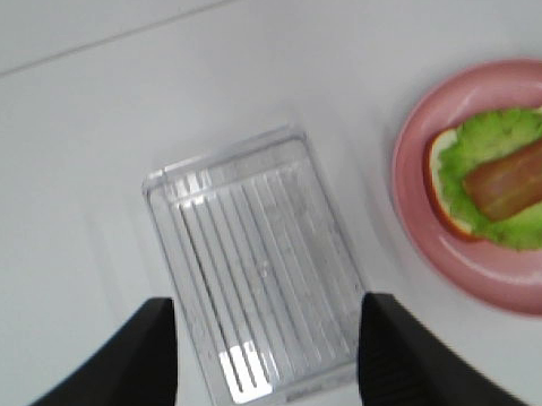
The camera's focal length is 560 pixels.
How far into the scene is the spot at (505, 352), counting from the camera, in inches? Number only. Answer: 17.1
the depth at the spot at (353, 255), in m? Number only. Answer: 0.454
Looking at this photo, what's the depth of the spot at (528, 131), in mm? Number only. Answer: 433
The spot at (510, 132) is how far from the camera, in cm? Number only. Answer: 43.5
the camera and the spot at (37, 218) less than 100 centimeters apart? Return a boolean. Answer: true
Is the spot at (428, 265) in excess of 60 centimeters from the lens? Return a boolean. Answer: false
